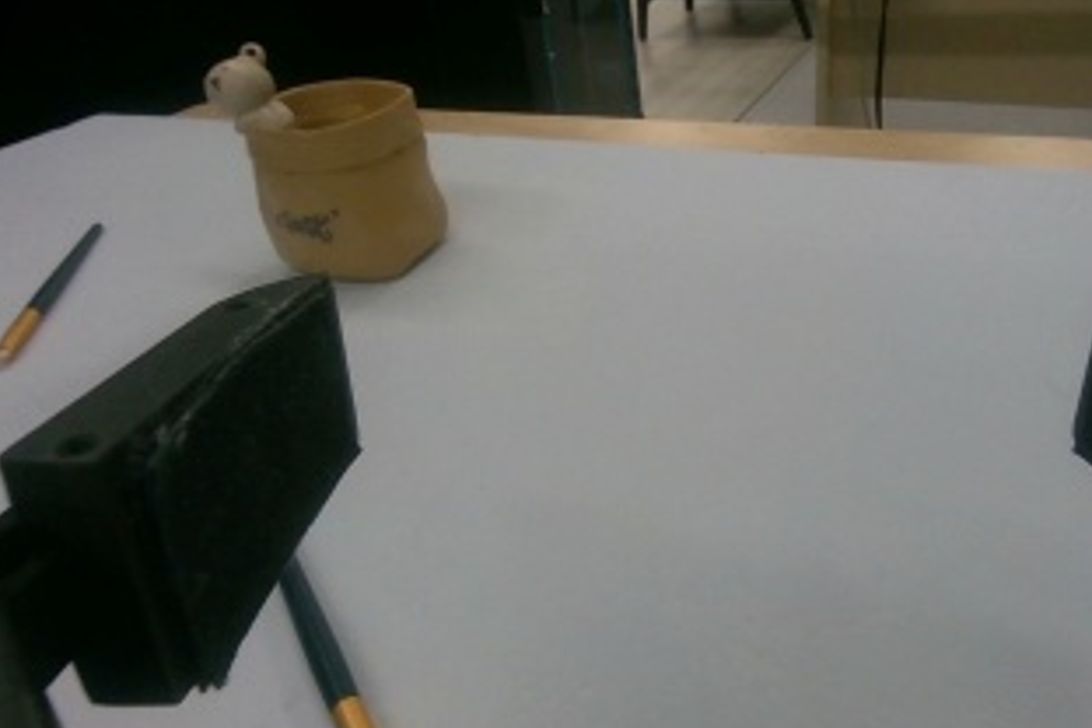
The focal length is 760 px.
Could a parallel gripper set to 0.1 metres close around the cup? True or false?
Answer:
True.
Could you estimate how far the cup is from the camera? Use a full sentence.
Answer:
Looking through the camera, the cup is about 0.343 metres away.
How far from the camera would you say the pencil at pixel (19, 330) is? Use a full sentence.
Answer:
In camera coordinates, the pencil at pixel (19, 330) has a depth of 0.344 metres.
